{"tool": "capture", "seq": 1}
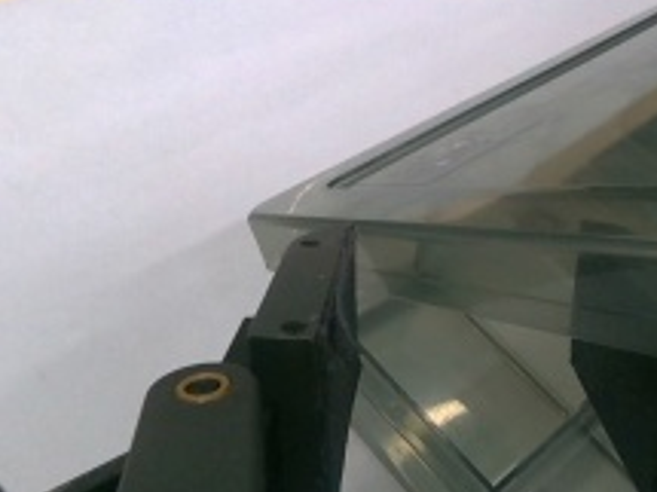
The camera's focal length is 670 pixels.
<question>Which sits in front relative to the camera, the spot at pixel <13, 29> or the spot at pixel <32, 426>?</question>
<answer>The spot at pixel <32, 426>.</answer>
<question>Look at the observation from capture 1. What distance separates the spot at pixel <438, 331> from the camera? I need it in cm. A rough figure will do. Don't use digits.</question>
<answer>Eighteen centimetres.</answer>
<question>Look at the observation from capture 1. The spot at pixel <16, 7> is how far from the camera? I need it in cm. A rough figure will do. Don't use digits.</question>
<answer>Twenty-six centimetres.</answer>
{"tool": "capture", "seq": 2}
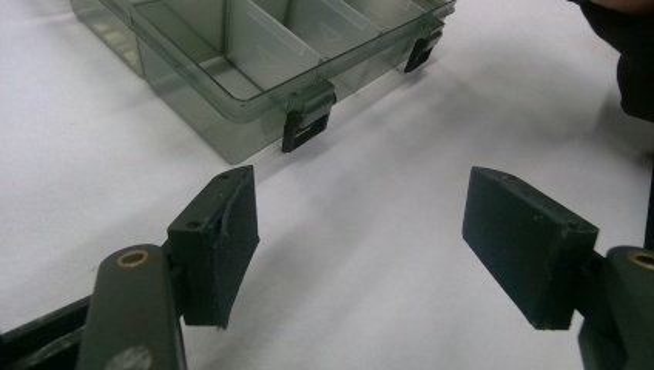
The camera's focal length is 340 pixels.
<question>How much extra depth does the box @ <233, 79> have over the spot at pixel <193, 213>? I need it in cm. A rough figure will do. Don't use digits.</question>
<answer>Eleven centimetres.</answer>
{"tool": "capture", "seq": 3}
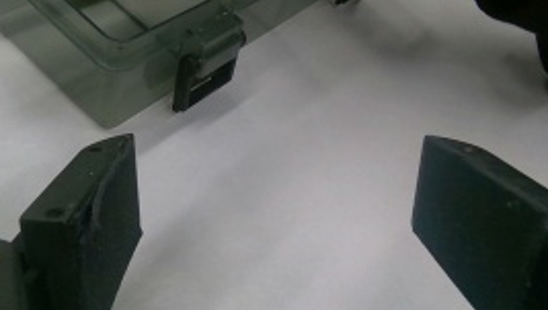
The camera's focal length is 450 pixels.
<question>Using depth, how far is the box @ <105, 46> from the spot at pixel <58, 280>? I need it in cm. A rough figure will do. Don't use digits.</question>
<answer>Seven centimetres.</answer>
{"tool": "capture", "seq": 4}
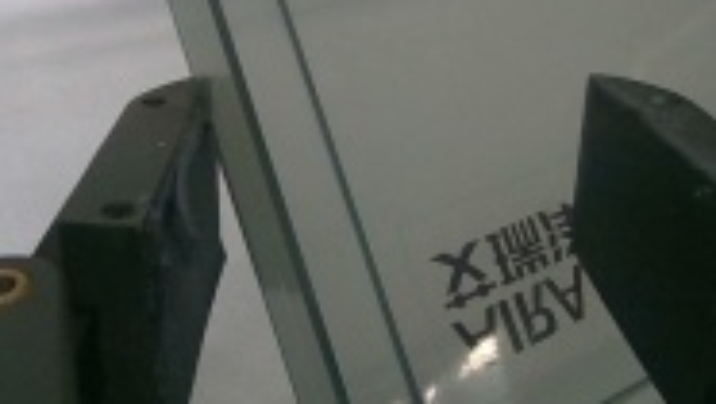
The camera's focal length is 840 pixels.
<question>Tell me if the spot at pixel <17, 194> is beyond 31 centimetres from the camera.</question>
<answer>No.</answer>
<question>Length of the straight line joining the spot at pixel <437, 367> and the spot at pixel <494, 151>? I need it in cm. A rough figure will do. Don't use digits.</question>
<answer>Five centimetres.</answer>
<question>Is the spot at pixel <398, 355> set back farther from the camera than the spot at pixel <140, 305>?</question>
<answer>Yes.</answer>
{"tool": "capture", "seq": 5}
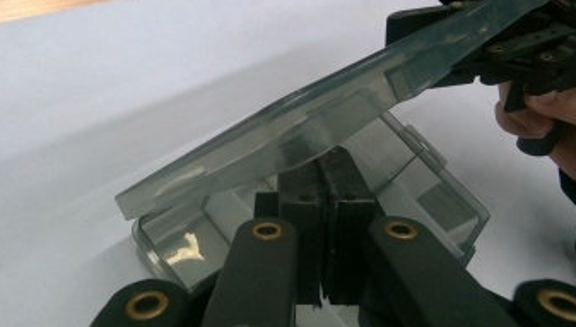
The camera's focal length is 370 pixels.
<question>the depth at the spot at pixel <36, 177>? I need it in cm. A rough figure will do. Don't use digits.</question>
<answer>Twenty centimetres.</answer>
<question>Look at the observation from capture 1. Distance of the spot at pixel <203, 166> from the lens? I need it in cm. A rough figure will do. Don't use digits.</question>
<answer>Twenty-two centimetres.</answer>
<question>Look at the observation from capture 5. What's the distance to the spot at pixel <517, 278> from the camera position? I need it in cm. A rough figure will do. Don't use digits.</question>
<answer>Thirty centimetres.</answer>
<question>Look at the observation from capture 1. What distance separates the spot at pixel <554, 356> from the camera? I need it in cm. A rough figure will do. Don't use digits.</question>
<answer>Eighteen centimetres.</answer>
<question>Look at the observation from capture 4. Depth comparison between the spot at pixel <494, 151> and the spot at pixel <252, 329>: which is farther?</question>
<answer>The spot at pixel <494, 151>.</answer>
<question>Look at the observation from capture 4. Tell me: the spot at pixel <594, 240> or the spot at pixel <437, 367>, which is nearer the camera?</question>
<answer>The spot at pixel <594, 240>.</answer>
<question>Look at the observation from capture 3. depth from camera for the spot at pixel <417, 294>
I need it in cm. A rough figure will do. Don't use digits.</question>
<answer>Sixteen centimetres.</answer>
